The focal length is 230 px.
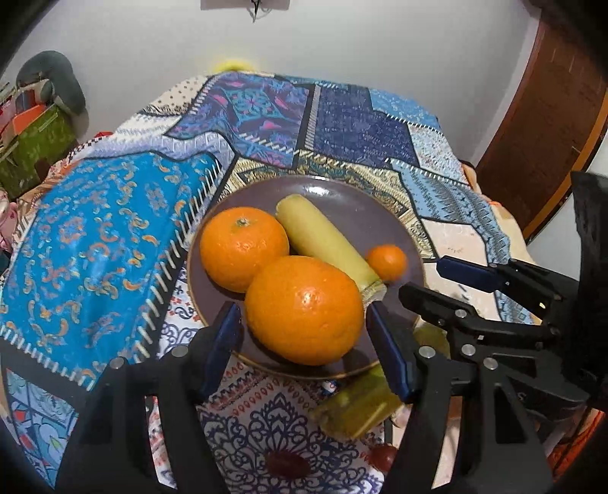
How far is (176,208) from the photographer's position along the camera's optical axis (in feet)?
0.56

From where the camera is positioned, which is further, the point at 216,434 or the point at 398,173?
the point at 398,173

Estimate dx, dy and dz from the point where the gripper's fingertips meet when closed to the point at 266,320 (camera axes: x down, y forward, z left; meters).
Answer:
(0.001, -0.025, 0.018)

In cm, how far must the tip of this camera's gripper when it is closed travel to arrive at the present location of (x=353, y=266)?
4.7

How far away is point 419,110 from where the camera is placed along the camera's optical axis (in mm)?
446

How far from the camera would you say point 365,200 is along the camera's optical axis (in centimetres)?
22.8

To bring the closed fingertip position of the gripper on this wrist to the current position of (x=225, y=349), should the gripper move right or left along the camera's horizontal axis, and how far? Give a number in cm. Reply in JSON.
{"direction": "left", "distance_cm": 3.2}

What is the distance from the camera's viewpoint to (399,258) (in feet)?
0.55

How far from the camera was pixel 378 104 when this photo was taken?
0.42 metres

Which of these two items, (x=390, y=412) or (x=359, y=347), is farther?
(x=359, y=347)

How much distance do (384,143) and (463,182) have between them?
181 mm

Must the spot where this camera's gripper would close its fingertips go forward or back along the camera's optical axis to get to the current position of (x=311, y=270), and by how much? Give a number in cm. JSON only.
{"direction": "back", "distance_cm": 1.9}

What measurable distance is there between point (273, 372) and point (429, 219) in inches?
10.14

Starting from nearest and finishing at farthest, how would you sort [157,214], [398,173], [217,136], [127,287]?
1. [127,287]
2. [157,214]
3. [217,136]
4. [398,173]

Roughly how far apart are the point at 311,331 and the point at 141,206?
185 mm

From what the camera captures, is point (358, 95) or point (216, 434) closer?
point (216, 434)

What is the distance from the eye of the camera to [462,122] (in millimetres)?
1364

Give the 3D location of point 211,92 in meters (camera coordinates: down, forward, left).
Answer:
(-0.248, 0.298, 0.151)

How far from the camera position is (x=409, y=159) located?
0.36m

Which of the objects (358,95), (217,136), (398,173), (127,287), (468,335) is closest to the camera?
(468,335)

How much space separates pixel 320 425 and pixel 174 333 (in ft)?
0.37

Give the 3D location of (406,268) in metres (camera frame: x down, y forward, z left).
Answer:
(0.021, 0.190, -0.088)

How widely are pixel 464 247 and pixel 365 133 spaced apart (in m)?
0.25

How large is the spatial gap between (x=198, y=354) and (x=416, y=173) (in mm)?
392

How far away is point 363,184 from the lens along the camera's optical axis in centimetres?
29.7

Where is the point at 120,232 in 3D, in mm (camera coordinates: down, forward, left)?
(-10, 150, 154)

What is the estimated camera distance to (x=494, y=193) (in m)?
1.47
